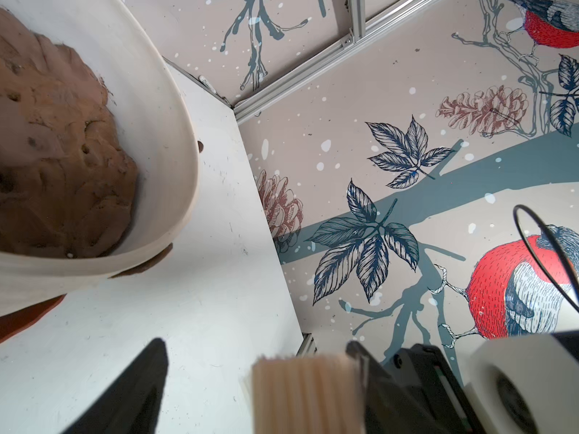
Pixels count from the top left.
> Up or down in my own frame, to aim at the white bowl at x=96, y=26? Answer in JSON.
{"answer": "up"}
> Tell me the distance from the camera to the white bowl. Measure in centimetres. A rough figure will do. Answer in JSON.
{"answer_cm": 19}
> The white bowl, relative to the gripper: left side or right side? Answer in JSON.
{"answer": "left"}
